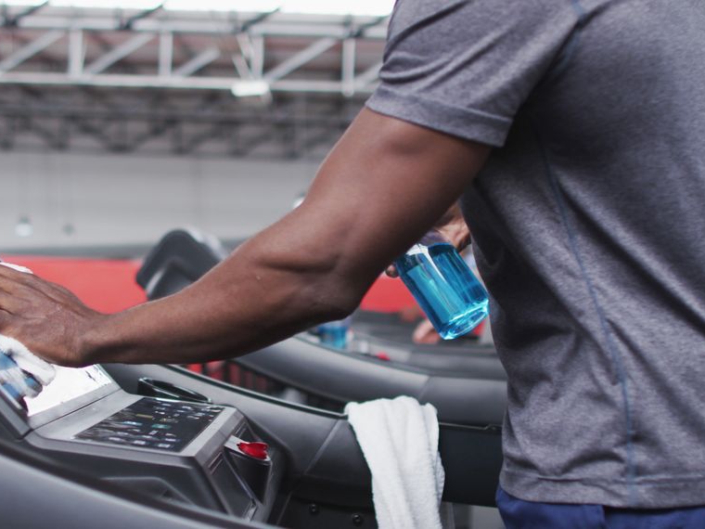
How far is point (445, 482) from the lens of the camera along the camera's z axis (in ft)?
3.32

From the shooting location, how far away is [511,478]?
0.69m

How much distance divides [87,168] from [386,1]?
9673mm

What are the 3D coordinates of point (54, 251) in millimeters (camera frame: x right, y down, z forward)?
(-4468, -188, 11102)

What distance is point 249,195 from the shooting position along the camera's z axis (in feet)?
50.0

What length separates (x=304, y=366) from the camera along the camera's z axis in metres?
1.59

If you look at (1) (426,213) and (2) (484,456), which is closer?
(1) (426,213)

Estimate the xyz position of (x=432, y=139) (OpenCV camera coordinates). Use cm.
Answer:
(6, -9, 56)

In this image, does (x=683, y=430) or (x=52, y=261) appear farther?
(x=52, y=261)

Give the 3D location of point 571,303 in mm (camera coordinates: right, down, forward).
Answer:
(176, 32, 620)

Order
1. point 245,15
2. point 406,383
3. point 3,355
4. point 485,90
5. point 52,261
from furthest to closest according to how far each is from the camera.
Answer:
point 245,15
point 52,261
point 406,383
point 3,355
point 485,90

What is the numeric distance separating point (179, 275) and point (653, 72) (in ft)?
4.58

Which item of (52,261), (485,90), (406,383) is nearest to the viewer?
(485,90)

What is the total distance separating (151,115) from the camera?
13.5m

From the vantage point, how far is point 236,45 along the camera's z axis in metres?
10.8

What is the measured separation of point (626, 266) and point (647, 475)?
17 cm

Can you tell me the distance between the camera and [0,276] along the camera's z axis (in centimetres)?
73

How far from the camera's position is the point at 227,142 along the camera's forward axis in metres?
15.6

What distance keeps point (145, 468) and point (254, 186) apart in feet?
48.8

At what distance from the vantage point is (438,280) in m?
1.10

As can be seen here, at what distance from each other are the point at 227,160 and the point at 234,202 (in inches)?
36.2

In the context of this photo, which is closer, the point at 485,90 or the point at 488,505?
the point at 485,90

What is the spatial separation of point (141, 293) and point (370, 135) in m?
3.47
